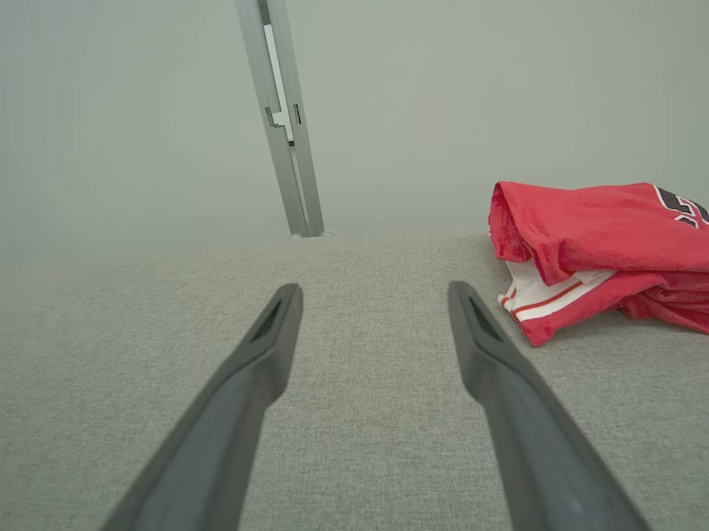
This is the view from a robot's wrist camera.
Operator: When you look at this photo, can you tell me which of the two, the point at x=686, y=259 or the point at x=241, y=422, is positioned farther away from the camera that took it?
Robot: the point at x=686, y=259
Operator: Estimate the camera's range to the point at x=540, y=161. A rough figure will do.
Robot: approx. 69 cm
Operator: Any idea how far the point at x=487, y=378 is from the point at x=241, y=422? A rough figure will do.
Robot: approx. 5 cm
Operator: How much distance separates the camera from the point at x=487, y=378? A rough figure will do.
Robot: approx. 8 cm
